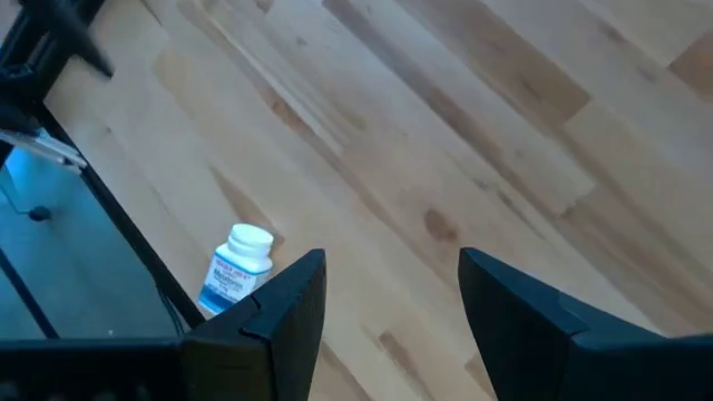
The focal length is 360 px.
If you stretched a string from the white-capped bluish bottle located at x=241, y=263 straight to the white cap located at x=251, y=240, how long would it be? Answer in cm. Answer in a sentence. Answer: A string stretched from the white-capped bluish bottle located at x=241, y=263 to the white cap located at x=251, y=240 would measure 2.2 cm.
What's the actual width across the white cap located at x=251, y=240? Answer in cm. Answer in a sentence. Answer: The real-world width of the white cap located at x=251, y=240 is close to 3.8 cm.
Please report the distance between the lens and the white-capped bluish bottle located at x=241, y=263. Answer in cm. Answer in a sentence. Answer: The distance between the lens and the white-capped bluish bottle located at x=241, y=263 is 32.3 cm.
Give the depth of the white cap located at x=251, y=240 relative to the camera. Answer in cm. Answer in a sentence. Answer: The depth of the white cap located at x=251, y=240 is 32.9 cm.
